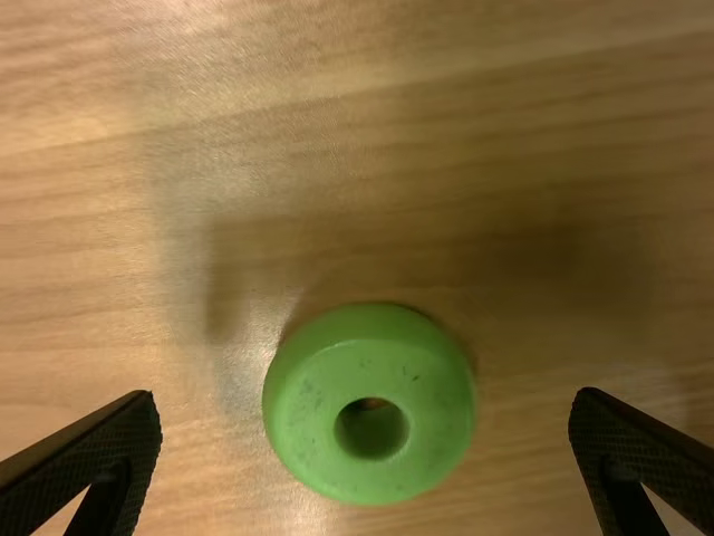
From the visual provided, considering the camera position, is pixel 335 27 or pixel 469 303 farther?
pixel 469 303

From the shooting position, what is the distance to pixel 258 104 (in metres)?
0.10

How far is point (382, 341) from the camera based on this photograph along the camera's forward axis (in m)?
0.10

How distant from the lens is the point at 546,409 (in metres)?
0.12

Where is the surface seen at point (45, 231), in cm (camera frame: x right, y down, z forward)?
(-7.8, -0.8, 10.7)

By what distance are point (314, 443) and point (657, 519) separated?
0.225 feet

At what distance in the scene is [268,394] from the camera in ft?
0.34

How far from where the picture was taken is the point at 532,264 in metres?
0.11

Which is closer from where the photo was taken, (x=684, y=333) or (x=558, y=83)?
(x=558, y=83)

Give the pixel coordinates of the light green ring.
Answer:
(423,408)

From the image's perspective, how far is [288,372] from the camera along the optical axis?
0.327 ft

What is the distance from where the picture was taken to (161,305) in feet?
0.37

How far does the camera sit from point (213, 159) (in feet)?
0.33

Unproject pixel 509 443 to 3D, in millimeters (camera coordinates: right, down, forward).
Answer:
(44, 53, 129)

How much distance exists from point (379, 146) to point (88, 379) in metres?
0.10

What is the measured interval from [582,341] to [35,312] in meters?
0.15

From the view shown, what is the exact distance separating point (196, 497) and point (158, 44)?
12.7cm
